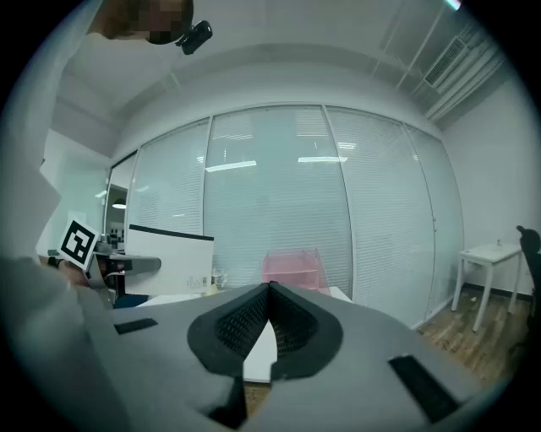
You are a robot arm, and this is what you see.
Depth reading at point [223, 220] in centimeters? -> 88.4
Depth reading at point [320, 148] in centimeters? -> 92.1
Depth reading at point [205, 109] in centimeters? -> 106.8
